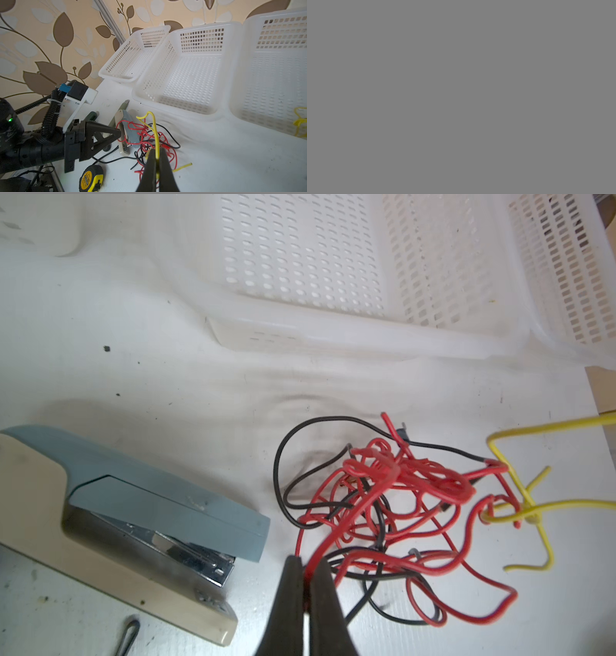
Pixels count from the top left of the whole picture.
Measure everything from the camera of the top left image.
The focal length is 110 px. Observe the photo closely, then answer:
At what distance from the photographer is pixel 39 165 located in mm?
179

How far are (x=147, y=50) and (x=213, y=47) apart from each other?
379 mm

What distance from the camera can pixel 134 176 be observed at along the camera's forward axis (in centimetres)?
30.2

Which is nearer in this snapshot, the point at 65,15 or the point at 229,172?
the point at 229,172

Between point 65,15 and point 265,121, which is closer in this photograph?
point 265,121

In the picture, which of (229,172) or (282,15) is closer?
(229,172)

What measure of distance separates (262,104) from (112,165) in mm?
461

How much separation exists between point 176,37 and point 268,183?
0.491m

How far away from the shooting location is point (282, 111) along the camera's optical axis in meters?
0.254

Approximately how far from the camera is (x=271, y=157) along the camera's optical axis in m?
0.225

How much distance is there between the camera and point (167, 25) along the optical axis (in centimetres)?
52.2

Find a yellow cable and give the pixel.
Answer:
(155, 133)

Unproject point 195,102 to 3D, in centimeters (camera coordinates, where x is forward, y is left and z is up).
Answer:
(35.1, -12.4, -2.9)

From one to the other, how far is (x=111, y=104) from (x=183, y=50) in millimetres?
414

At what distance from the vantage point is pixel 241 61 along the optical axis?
279 millimetres

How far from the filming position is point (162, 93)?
1.405 feet

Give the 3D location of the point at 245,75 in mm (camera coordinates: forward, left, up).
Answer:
(330, -270, 50)

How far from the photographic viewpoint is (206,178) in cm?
24.4
